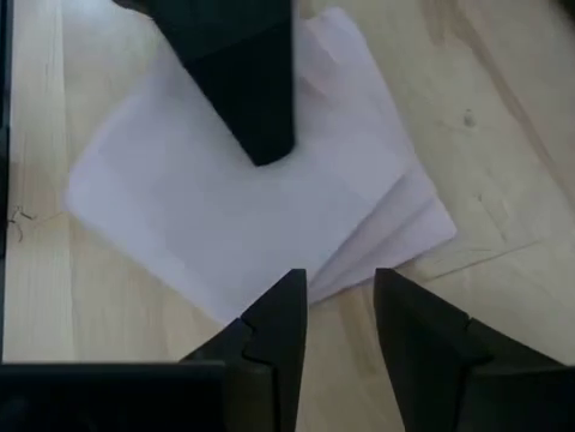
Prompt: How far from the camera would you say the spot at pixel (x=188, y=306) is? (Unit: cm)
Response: About 14 centimetres from the camera.

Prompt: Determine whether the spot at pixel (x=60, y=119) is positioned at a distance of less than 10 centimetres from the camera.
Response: no

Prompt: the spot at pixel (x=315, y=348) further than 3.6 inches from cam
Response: yes

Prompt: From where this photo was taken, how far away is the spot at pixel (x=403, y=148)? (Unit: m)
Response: Maybe 0.13 metres.

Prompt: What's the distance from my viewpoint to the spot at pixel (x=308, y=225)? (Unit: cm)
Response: That's 13 centimetres.

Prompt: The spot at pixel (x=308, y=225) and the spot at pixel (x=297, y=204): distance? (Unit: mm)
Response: Around 9 millimetres, point to point.

